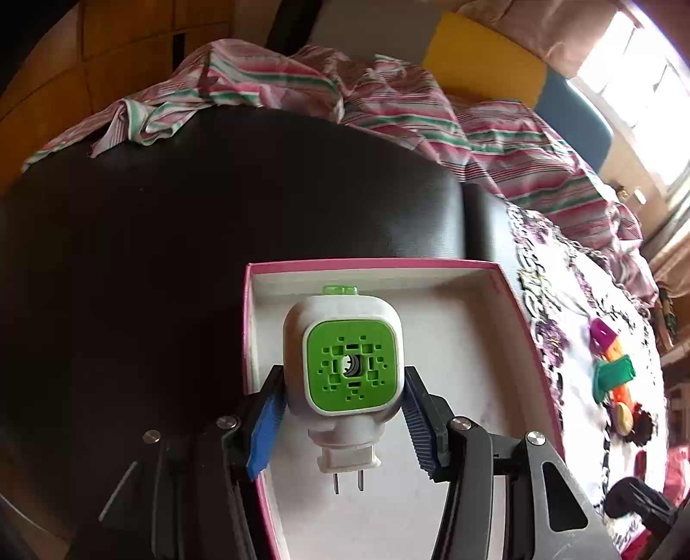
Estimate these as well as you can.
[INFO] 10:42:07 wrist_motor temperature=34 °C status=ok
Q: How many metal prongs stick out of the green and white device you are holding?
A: There are two metal prongs.
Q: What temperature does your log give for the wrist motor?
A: 34 °C
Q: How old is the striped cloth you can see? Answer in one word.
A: Unknown
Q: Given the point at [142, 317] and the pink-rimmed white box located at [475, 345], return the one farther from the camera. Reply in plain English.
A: The pink-rimmed white box located at [475, 345], by depth.
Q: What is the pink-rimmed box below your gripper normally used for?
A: Holding or storing things
